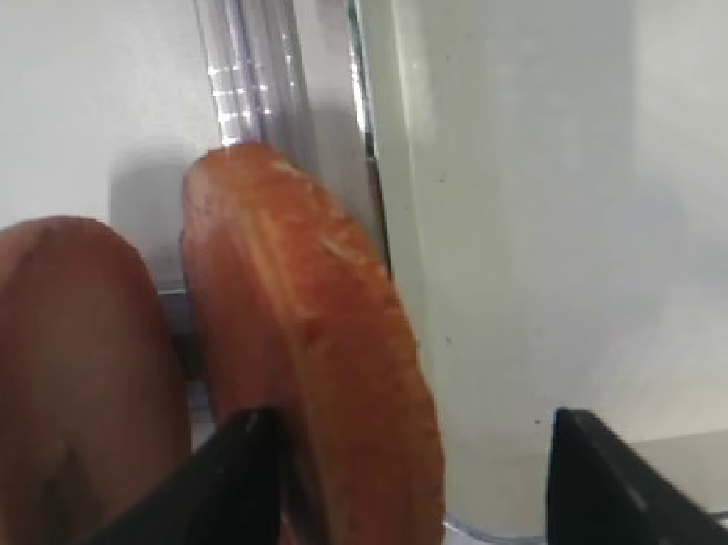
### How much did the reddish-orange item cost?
Can't tell from the photo.

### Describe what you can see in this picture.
A close-up, slightly blurry view shows two reddish-brown, rounded items beside a pale, clear-edged container, with dark gripper tips at the bottom.

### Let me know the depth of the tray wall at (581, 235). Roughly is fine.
From where the picture was taken, the tray wall at (581, 235) is about 19 centimetres away.

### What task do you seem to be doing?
Possibly picking up a reddish-orange item

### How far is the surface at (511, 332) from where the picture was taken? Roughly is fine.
From the viewpoint of this photo, the surface at (511, 332) is 20 centimetres away.

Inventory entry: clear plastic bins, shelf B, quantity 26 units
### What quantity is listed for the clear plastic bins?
26 units

